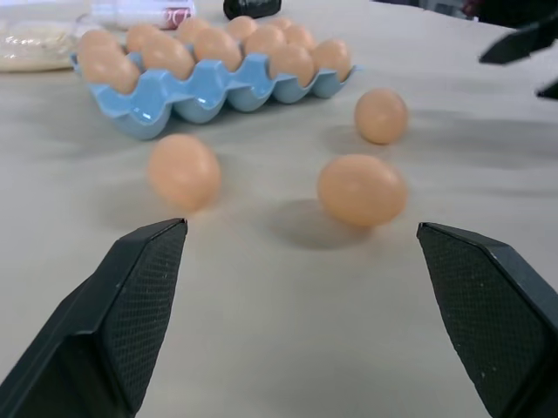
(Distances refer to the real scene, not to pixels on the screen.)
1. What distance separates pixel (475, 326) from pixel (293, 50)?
~27.3 cm.
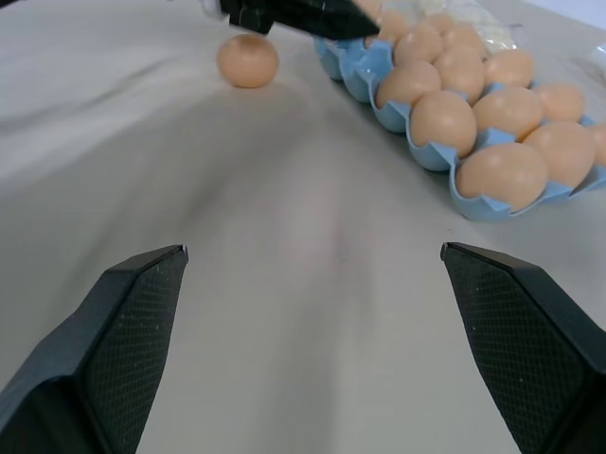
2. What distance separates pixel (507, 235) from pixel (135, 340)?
~22.5 cm.
